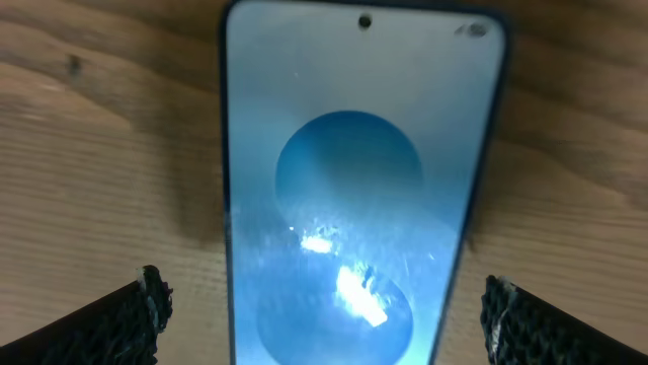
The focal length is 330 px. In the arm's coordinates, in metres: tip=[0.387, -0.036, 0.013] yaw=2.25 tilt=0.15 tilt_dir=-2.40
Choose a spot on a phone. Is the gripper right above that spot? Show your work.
Phone: pixel (360, 84)
Going straight down, the gripper lands at: (324, 261)
Offset right in the picture ~ 0.011 m
Offset up in the picture ~ 0.059 m
Picture right, in the arm's axes = (cos(yaw), sin(yaw)) = (cos(2.25), sin(2.25)) = (-0.628, 0.778)
Picture up, in the arm's axes = (-sin(yaw), cos(yaw)) = (-0.778, -0.628)
Move = offset right * picture right + offset up * picture up = 0.011 * (-0.628, 0.778) + 0.059 * (-0.778, -0.628) = (-0.053, -0.028) m
Target = tip + move = (0.387, -0.036) + (-0.053, -0.028) = (0.334, -0.064) m
Length of the move = sqrt((-0.053)**2 + (-0.028)**2) = 0.060 m
Lined up (within 0.02 m)? 0.060 >= 0.02, so no
